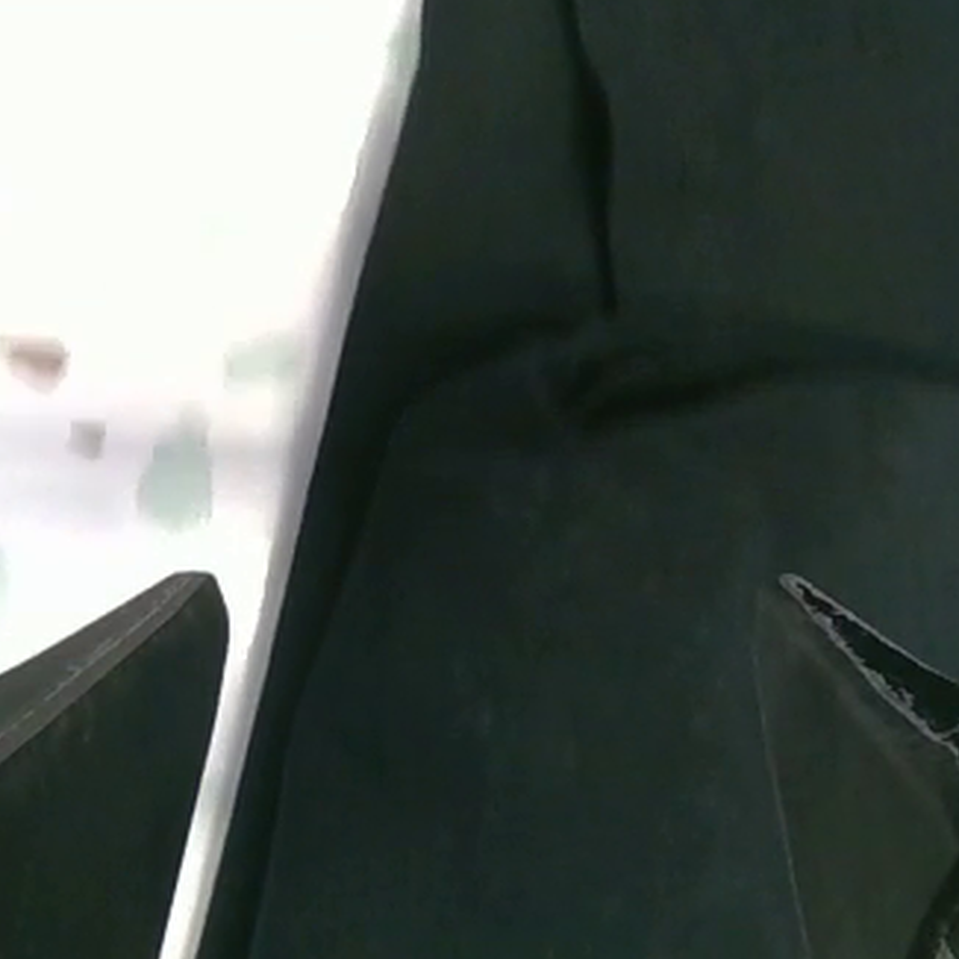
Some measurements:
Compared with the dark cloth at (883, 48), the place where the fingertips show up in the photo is lower.
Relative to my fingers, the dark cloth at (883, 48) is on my right.
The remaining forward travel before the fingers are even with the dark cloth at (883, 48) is 12.5 cm.
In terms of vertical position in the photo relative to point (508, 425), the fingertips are further down.
